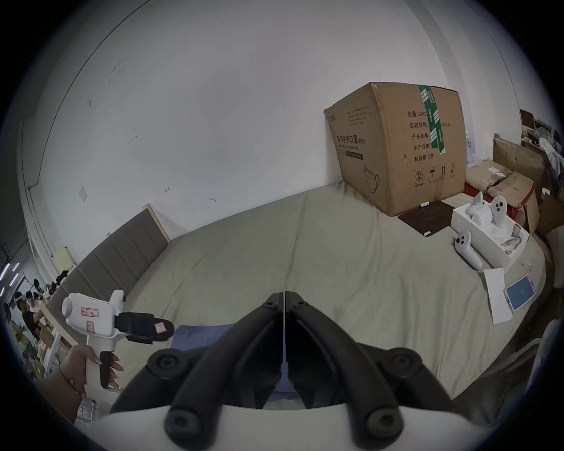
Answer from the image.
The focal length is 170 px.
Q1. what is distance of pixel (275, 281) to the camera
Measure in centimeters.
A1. Seen from the camera, pixel (275, 281) lies at a depth of 48.6 cm.

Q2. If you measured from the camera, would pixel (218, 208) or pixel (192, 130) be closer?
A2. From the camera's viewpoint, the closer of pixel (218, 208) and pixel (192, 130) is pixel (192, 130).

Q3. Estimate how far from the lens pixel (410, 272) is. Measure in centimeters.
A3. Seen from the camera, pixel (410, 272) lies at a depth of 33.6 cm.

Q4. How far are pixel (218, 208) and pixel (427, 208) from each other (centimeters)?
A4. distance from pixel (218, 208) to pixel (427, 208) is roughly 126.0 cm

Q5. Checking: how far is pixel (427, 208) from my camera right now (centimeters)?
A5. Relative to the camera, pixel (427, 208) sits at a depth of 50.2 cm.

